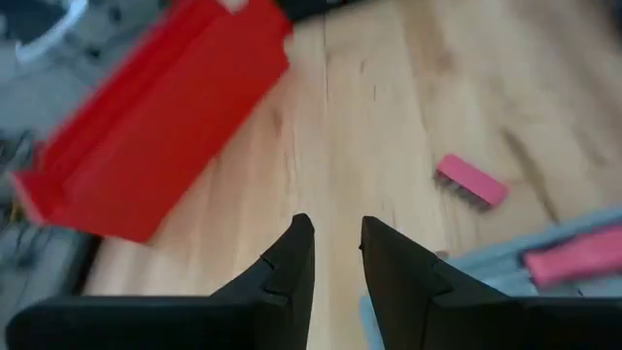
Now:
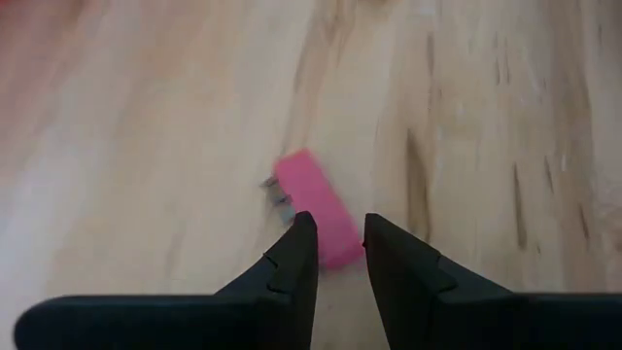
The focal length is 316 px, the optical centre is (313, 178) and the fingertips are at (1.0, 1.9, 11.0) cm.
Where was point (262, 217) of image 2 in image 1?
[438, 195]
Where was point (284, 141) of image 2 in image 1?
[432, 152]
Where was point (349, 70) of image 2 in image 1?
[450, 111]
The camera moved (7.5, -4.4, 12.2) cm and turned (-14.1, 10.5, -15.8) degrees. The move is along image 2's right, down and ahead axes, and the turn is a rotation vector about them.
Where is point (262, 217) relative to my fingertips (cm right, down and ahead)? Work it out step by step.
Match in image 1: (438, 195)
Lens distortion: small
Without the rotation = (438, 195) rotated by (14.1, -10.5, 15.8) degrees = (377, 143)
Parallax in x = 377 - 262 = 115 px
Pixels from centre = 377 - 313 = 64 px
Depth = (focal length * move right - pixels from centre * move ahead) / parallax = (316 * 7.5 - 64 * 12.2) / 115 = (2370 - 780.8) / 115 = 1589.2 / 115 = 13.8 cm
Right of the camera = (x - centre x) * depth / focal length = (262 - 313) * 13.8 / 316 = -2.2 cm
Down from the camera = (y - centre y) * depth / focal length = (217 - 178) * 13.8 / 316 = 1.7 cm
From the fingertips = (right, down, depth) - fingertips = (-2.2, 1.7, 13.8) - (1.0, 1.9, 11.0) = (-3.2, -0.2, 2.8) cm
If I closed now, would that point be between the fingertips? no
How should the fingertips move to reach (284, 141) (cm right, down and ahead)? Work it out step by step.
Match in image 1: (432, 152)
Lens distortion: small
Without the rotation = (432, 152) rotated by (14.1, -10.5, 15.8) degrees = (386, 101)
Parallax in x = 386 - 284 = 102 px
Pixels from centre = 386 - 313 = 73 px
Depth = (focal length * move right - pixels from centre * move ahead) / parallax = (316 * 7.5 - 73 * 12.2) / 102 = (2370 - 890.6) / 102 = 1479.4 / 102 = 14.5 cm
Right of the camera = (x - centre x) * depth / focal length = (284 - 313) * 14.5 / 316 = -1.3 cm
Down from the camera = (y - centre y) * depth / focal length = (141 - 178) * 14.5 / 316 = -1.7 cm
From the fingertips = (right, down, depth) - fingertips = (-1.3, -1.7, 14.5) - (1.0, 1.9, 11.0) = (-2.3, -3.6, 3.5) cm
If I closed now, would that point be between the fingertips? no
